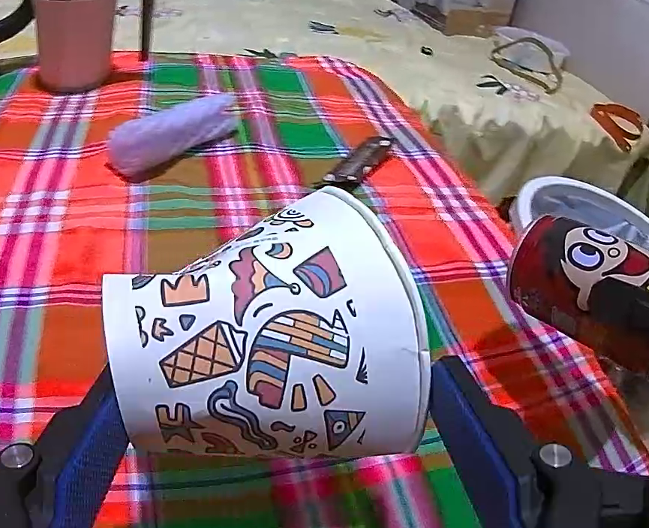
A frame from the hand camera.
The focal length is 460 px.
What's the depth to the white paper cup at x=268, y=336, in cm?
10.6 cm
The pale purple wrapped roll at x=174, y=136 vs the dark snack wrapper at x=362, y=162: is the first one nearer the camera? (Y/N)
Y
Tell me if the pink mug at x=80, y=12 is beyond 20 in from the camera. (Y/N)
N
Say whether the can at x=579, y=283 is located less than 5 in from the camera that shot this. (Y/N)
N
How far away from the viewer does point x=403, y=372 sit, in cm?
11.2 cm
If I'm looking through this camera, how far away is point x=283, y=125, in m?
0.380 m
